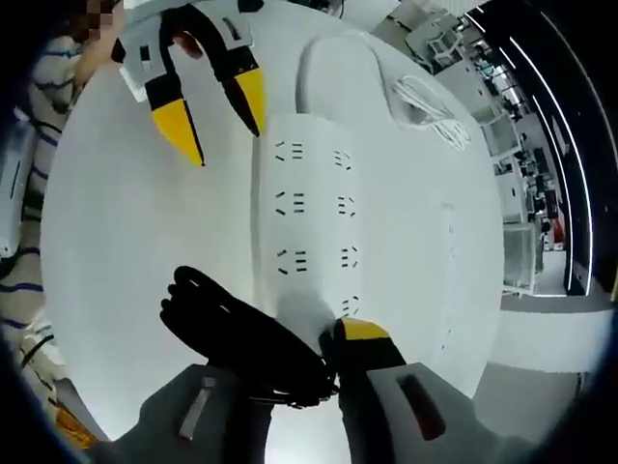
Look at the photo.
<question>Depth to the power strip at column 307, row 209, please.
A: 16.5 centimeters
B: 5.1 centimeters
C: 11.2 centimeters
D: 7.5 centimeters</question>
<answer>A</answer>
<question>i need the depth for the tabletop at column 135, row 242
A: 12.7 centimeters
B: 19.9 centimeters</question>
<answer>A</answer>
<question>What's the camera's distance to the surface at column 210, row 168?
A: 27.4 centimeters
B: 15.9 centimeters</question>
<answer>B</answer>
